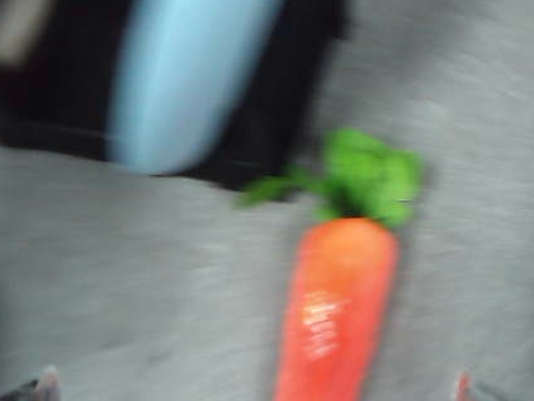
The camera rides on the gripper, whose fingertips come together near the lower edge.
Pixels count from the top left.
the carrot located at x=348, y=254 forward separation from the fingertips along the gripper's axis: 108 mm
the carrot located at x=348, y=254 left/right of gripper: right
